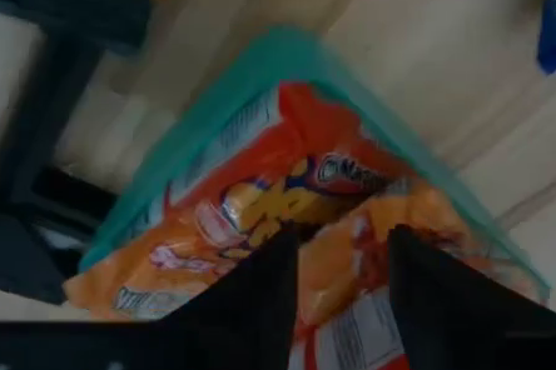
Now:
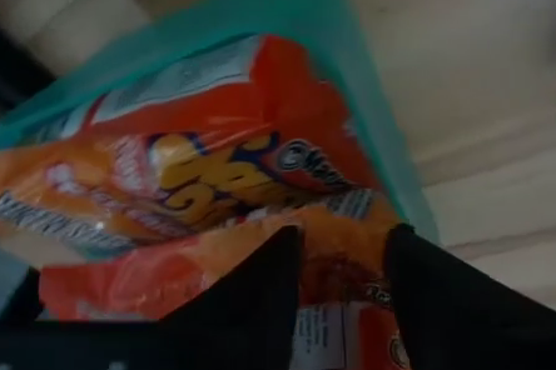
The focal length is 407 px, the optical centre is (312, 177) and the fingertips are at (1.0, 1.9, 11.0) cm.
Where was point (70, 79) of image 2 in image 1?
[130, 190]
